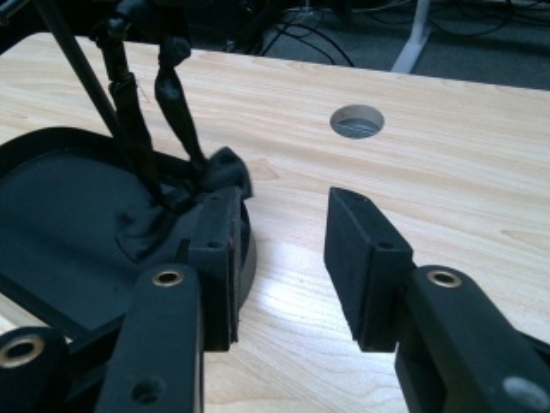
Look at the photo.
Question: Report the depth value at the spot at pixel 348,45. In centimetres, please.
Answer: Depth: 162.3 cm.

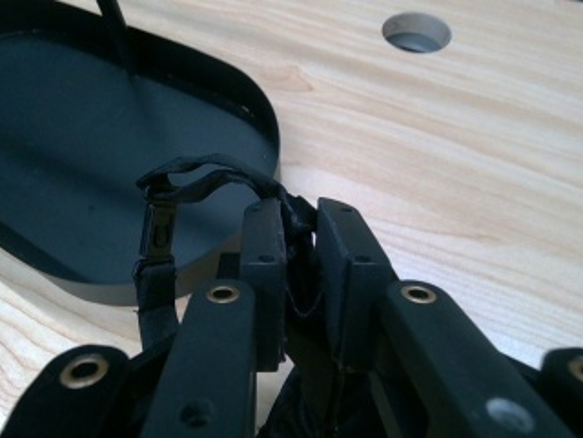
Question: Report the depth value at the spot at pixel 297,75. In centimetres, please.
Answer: Depth: 27.5 cm.

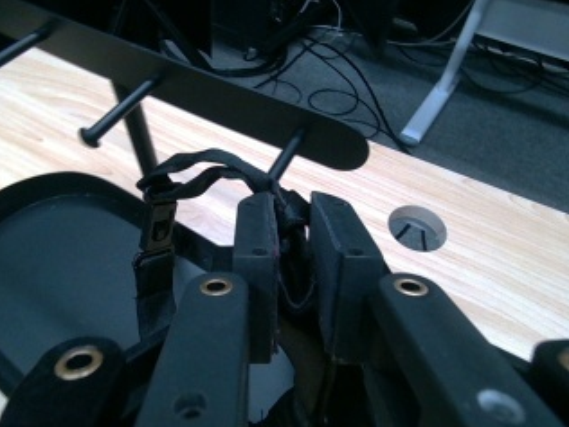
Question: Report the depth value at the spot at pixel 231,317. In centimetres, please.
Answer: Depth: 6.4 cm.

